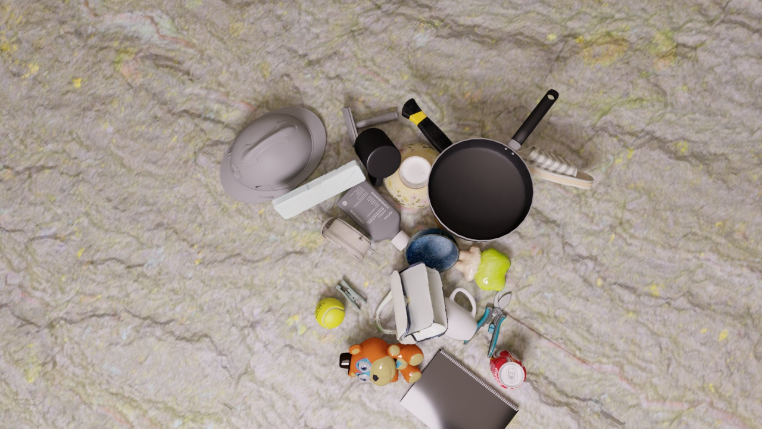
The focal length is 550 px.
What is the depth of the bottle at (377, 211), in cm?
119.5
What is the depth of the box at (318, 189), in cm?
117.1
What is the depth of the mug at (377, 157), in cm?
117.7
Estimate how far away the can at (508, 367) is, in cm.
112.4
